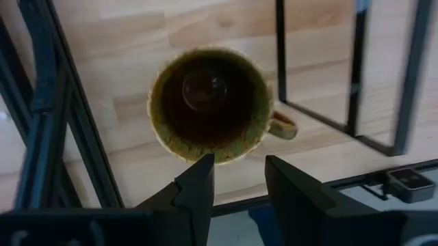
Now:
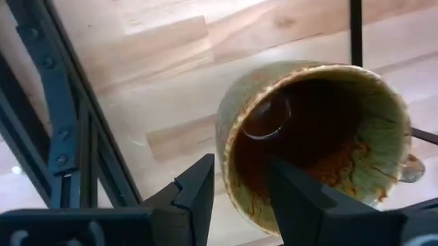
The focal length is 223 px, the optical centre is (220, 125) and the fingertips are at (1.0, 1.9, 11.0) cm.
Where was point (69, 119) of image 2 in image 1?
[50, 73]
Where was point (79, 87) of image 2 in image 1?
[61, 53]
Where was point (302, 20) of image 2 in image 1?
[240, 23]
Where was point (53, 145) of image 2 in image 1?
[35, 94]
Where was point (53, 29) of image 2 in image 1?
[45, 6]
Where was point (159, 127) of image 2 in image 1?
[124, 94]
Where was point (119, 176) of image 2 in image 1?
[87, 129]
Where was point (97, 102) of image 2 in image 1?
[75, 67]
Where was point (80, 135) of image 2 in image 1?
[58, 87]
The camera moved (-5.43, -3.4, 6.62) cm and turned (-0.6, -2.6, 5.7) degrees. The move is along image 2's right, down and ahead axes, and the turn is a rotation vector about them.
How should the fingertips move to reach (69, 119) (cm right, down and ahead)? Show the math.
Match in image 1: (50, 73)
Lens distortion: small
With the camera's turn undone = (50, 73) rotated by (0.6, 2.6, -5.7) degrees = (61, 88)
Parallax in y = 88 - 119 = -31 px
Pixels from centre = 88 - 125 = -37 px
Depth = (focal length × move down - pixels from centre × move ahead) / parallax = (223 × (-3.4) - (-37) × 6.62) / (-31) = (-758.2 - (-244.94)) / (-31) = -513.26 / (-31) = 16.6 cm
Right of the camera ≈ -11.5 cm
Down from the camera ≈ -0.5 cm
Offset = (right, down, depth) - fingertips = (-11.5, -0.5, 16.6) - (1.0, 1.9, 11.0) = (-12.5, -2.4, 5.6) cm
Would closing now pinch that exact spot? no
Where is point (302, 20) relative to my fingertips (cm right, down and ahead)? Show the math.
Match in image 1: (240, 23)
Lens distortion: small
With the camera's turn undone = (240, 23) rotated by (0.6, 2.6, -5.7) degrees = (240, 18)
Parallax in x = 240 - 302 = -62 px
Pixels from centre = 240 - 220 = 20 px
Depth = (focal length × move right - pixels from centre × move ahead) / parallax = (223 × (-5.43) - 20 × 6.62) / (-62) = (-1210.89 - 132.4) / (-62) = -1343.29 / (-62) = 21.7 cm
Right of the camera = (x - centre x) × depth / focal length = (302 - 220) × 21.7 / 223 = 8.0 cm
Down from the camera = (y - centre y) × depth / focal length = (20 - 125) × 21.7 / 223 = -10.2 cm
Offset = (right, down, depth) - fingertips = (8.0, -10.2, 21.7) - (1.0, 1.9, 11.0) = (7.0, -12.1, 10.7) cm
Would closing now pinch that exact spot? no
